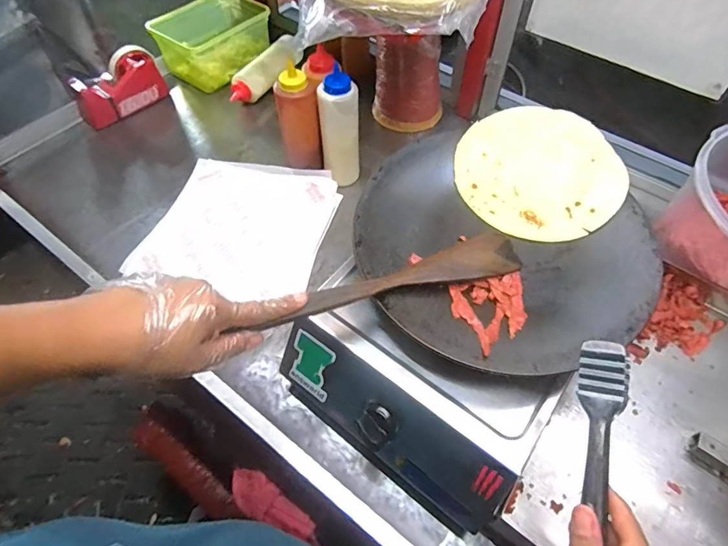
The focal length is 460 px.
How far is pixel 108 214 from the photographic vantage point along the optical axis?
0.754 metres

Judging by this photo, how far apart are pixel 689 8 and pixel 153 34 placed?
91.9cm

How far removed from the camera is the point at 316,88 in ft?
2.183

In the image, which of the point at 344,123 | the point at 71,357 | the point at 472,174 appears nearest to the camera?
the point at 71,357

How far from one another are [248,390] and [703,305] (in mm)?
608

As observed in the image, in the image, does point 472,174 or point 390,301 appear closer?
point 390,301

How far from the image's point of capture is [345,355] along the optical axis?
525 mm

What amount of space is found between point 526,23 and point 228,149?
0.567 m

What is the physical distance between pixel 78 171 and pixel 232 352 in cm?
62.7

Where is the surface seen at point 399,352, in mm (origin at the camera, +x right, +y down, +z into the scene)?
(38, 82, 486)

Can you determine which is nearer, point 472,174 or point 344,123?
point 472,174

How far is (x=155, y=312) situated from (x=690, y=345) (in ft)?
2.029

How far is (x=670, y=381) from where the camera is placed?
55.4 centimetres

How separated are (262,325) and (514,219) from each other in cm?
32.2

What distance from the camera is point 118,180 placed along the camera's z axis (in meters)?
0.804

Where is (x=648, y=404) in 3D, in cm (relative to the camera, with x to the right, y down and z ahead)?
(33.4, 15.3, 53.8)

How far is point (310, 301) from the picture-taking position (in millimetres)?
446

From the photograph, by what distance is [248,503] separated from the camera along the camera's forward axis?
0.637 m

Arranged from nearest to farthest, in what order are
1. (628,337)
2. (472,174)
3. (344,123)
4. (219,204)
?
(628,337) → (472,174) → (344,123) → (219,204)

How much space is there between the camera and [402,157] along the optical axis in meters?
0.593

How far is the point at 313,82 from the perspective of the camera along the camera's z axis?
0.667 m

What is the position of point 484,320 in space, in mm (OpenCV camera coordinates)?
(124, 48, 470)

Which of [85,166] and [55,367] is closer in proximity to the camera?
[55,367]
